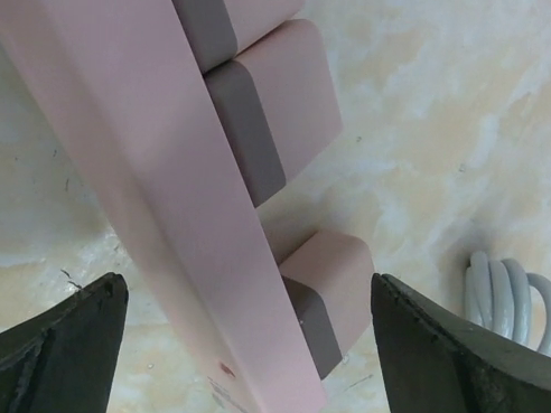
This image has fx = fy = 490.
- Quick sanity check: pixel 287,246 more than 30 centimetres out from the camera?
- No.
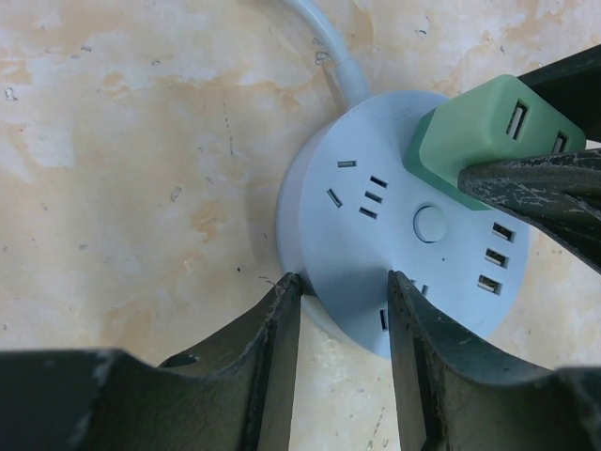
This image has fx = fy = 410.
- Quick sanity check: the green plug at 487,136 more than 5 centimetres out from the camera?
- Yes.
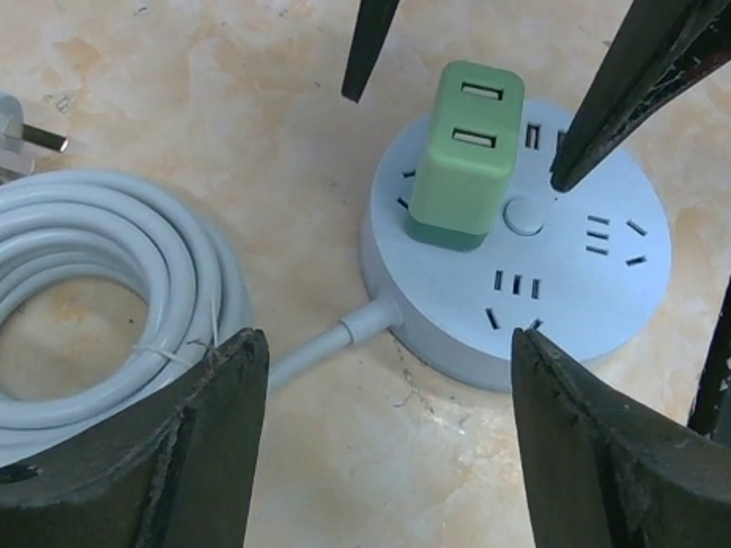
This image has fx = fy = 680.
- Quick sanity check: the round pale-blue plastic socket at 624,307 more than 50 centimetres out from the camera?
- No.
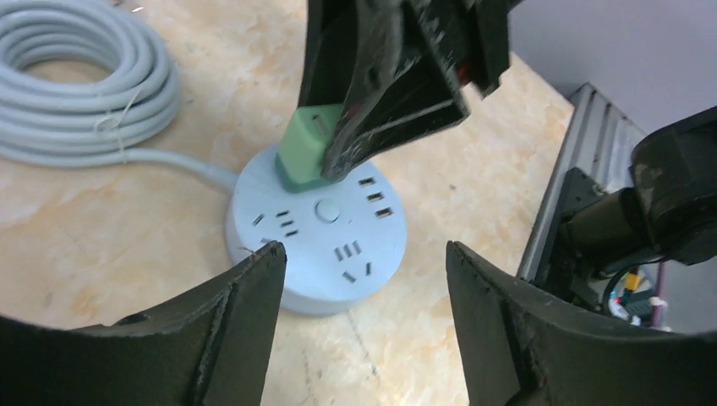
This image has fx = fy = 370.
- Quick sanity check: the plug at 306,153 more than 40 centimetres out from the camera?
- No.
